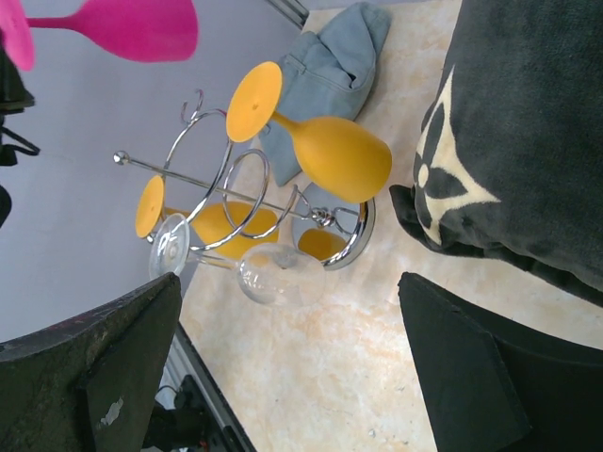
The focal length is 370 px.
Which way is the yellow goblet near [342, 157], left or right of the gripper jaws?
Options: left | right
right
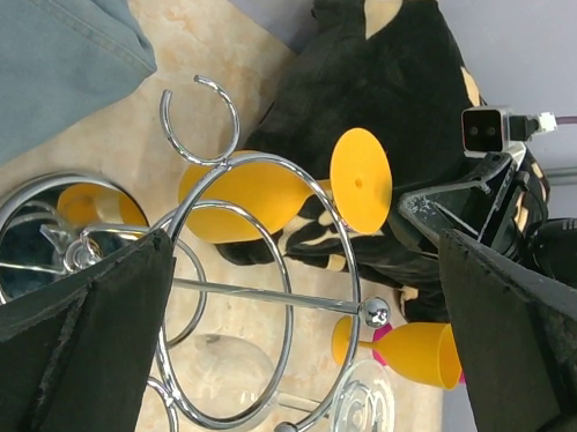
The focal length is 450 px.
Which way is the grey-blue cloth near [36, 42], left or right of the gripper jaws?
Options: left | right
left
